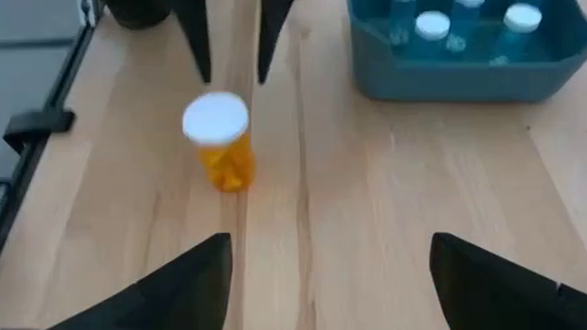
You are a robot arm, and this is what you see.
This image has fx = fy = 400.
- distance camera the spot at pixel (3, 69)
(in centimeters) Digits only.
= 44.6
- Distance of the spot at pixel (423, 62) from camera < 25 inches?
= Yep
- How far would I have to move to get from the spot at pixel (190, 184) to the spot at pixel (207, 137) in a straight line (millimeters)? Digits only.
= 72
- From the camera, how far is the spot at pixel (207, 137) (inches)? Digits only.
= 10.4
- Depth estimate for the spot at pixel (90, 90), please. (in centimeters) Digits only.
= 39.9
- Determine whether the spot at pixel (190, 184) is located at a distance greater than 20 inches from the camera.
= Nope
